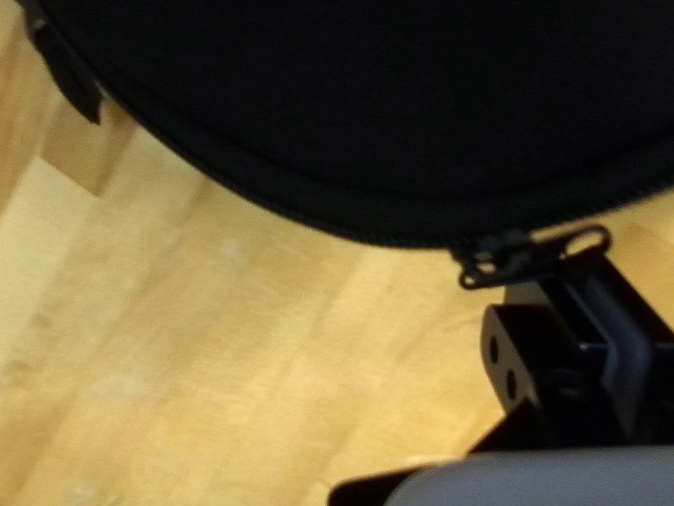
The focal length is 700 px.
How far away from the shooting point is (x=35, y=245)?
0.234 m

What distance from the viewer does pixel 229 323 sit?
0.739ft

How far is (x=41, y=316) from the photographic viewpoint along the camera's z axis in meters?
0.236

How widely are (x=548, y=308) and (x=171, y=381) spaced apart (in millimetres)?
138

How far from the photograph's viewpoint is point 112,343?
0.763ft

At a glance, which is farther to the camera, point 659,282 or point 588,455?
point 659,282

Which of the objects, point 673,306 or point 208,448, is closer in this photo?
point 673,306

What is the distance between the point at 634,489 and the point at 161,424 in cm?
18.3

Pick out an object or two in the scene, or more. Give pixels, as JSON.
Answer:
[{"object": "backpack", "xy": [388, 57]}]

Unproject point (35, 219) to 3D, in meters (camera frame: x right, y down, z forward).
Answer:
(-0.105, -0.012, 0.232)

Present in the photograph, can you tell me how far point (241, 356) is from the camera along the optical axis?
226 mm

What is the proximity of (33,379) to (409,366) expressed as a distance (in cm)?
13.3

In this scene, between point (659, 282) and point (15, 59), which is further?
point (15, 59)

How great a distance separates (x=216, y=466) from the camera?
0.759 ft

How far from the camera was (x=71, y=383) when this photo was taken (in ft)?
0.777

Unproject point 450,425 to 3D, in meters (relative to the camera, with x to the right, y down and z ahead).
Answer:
(0.034, 0.053, 0.217)

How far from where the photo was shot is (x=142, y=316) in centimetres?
23.0

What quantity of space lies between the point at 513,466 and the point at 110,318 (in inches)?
7.05
